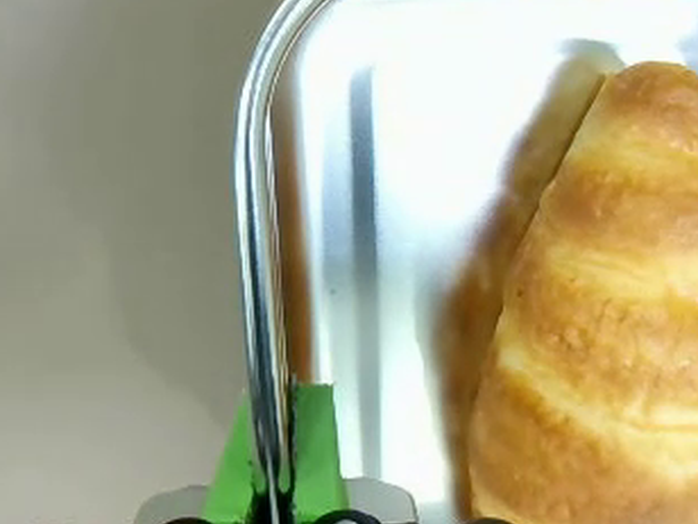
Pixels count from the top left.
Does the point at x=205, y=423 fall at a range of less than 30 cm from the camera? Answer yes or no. Yes.
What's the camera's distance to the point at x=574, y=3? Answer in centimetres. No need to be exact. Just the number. 17
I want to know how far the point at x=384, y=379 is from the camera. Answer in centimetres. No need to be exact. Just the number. 19
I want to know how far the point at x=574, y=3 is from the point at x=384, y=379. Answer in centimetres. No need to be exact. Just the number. 9
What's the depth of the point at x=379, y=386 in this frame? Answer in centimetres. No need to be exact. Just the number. 19
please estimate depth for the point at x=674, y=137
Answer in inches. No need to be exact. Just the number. 6
